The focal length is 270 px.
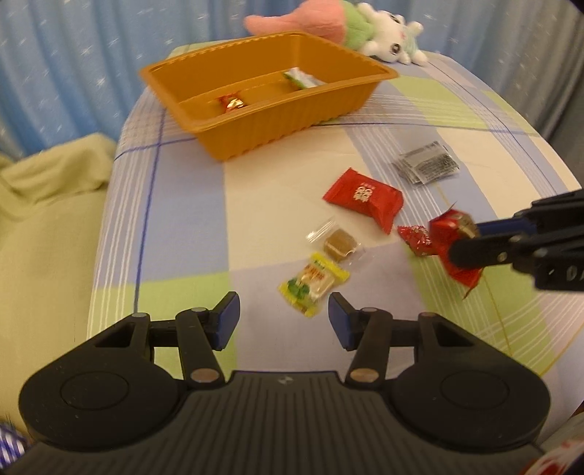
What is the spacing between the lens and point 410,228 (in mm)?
224

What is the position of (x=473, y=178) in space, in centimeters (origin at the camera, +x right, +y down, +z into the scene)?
(23.7, -6.8, 28.0)

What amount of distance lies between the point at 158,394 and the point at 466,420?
6.8cm

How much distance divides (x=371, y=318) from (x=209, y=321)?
0.061 metres

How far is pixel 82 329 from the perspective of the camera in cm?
47.4

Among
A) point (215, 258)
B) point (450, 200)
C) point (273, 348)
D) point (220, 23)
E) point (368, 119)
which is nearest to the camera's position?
point (273, 348)

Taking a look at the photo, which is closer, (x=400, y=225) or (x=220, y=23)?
(x=400, y=225)

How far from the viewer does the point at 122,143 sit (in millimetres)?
293

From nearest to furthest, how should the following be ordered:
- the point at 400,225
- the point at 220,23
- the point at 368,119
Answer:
the point at 400,225 → the point at 368,119 → the point at 220,23

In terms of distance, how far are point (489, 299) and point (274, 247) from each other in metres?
0.202

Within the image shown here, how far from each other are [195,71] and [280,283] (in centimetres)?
31.4

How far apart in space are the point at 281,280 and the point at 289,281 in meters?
0.012

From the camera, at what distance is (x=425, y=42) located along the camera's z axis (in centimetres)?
61.0

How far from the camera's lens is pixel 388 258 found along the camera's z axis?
21.5 cm

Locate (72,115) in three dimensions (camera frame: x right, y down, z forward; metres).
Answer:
(-0.730, -0.396, 0.651)

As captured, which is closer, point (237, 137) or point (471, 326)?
point (471, 326)

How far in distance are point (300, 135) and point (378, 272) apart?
181 mm

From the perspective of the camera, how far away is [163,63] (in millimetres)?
288

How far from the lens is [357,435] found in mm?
41

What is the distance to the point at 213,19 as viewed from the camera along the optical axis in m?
0.525

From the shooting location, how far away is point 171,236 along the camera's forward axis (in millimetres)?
219

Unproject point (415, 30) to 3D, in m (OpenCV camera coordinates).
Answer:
(0.300, -0.469, 0.451)

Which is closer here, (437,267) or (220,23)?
(437,267)
